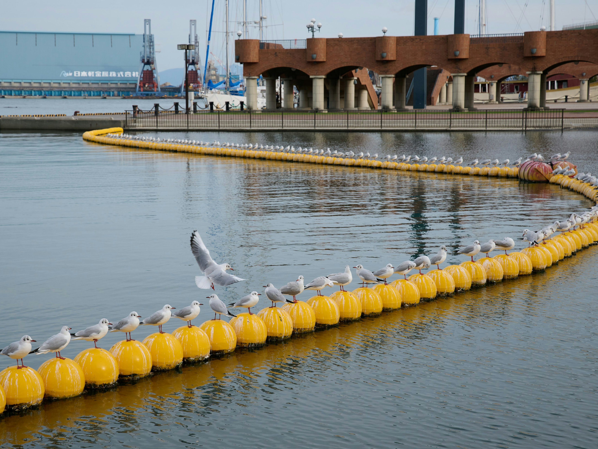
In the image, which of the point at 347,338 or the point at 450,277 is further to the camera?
the point at 450,277

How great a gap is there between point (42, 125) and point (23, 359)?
54.6 m

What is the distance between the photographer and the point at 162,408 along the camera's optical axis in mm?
8386

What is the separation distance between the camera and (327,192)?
82.0 feet

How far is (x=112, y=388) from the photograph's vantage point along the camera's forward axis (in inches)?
357

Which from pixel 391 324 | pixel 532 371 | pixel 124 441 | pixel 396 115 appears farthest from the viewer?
pixel 396 115

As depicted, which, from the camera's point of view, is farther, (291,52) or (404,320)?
(291,52)

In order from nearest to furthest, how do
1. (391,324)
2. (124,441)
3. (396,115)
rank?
(124,441)
(391,324)
(396,115)

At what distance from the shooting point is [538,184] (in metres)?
27.1

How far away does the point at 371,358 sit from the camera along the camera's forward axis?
9879 mm

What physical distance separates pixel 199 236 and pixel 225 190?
15132 millimetres

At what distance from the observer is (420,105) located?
79.5m

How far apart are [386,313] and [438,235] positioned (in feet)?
18.5

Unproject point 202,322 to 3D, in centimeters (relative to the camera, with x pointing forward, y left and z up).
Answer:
(1136, 156, -158)

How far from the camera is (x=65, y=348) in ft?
33.4

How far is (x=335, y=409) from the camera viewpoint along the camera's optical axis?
326 inches

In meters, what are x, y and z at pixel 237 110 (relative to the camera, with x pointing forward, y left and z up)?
(77.77, 6.78, 12.56)

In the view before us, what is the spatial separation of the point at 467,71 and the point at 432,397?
64328 millimetres

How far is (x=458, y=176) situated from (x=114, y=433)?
24.1 m

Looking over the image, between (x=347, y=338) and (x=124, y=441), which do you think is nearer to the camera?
(x=124, y=441)

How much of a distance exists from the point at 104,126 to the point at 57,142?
861 cm

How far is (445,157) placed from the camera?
3129 cm

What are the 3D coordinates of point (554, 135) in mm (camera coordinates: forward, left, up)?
(48412, -17449, 6038)
